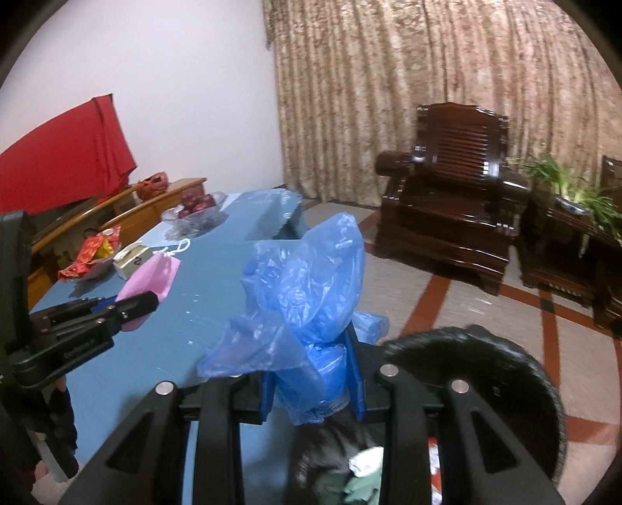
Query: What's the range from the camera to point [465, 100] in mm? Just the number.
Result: 1152
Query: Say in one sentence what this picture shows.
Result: A black gripper is holding a blue plastic bag close to a bin in a room with a table and dark wooden furniture.
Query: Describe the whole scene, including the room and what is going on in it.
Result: A gripper holds a crumpled blue plastic bag near a black, bag-lined bin beside a blue-topped table, while another gripper at the left holds something pink. A red cloth is draped over something by the white wall, and small items sit on the table. Farther back are a dark wooden armchair, a green plant and long patterned curtains on a tiled floor.
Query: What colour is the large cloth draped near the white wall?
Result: Red
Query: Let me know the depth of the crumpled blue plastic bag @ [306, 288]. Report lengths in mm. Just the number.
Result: 105
